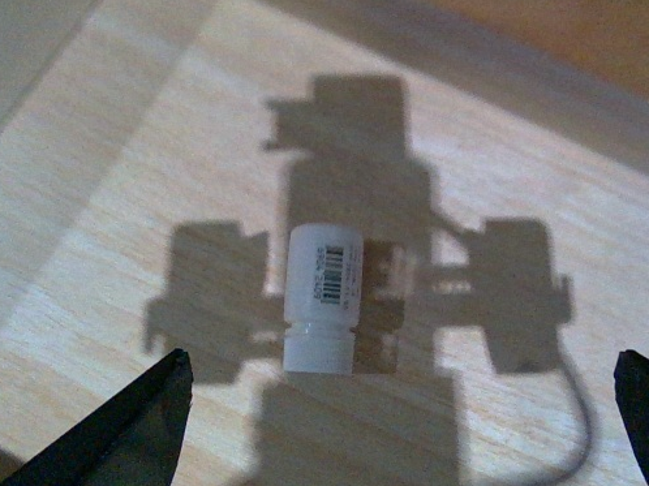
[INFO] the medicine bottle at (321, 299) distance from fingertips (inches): 3.8
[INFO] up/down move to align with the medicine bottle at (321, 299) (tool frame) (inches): 1.7 down
